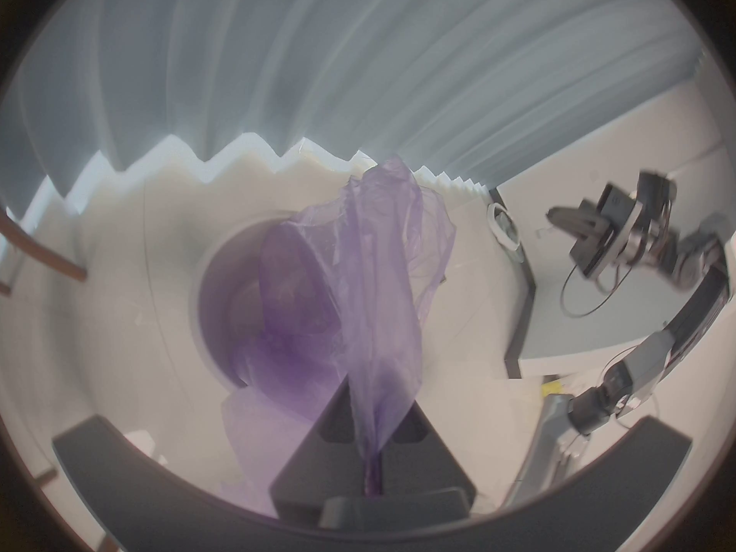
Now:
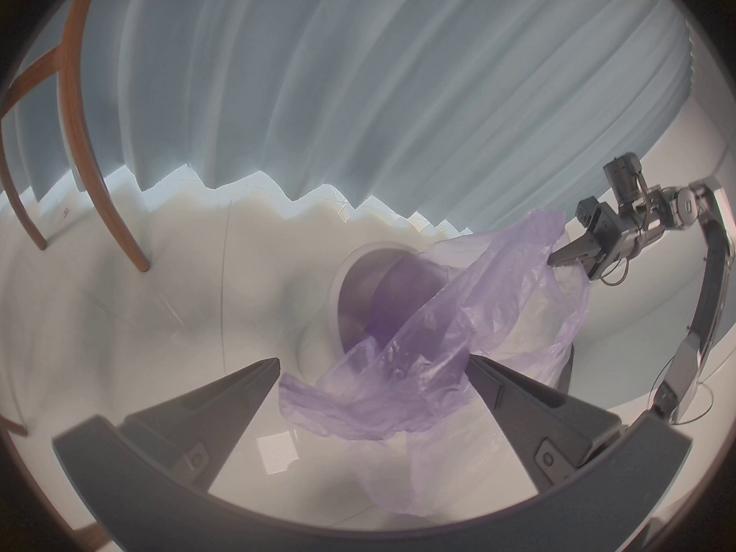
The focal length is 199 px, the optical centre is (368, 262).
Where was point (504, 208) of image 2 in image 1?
[464, 146]
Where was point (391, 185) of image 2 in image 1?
[323, 124]
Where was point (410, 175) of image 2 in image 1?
[343, 112]
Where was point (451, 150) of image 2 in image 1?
[389, 81]
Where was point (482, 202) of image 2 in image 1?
[437, 139]
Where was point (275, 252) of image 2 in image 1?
[194, 223]
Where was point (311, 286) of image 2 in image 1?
hidden
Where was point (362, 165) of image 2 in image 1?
[280, 108]
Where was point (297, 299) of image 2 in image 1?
hidden
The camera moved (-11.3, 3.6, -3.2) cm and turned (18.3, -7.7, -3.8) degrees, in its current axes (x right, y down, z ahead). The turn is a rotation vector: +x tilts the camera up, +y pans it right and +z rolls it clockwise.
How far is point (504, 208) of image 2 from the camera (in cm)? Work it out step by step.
Same point in image 1: (464, 146)
Lens distortion: too large to triangulate
Depth by eye ≈ 88.2 cm
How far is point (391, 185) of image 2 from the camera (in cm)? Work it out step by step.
Same point in image 1: (323, 124)
Lens distortion: too large to triangulate
Depth by eye ≈ 65.5 cm
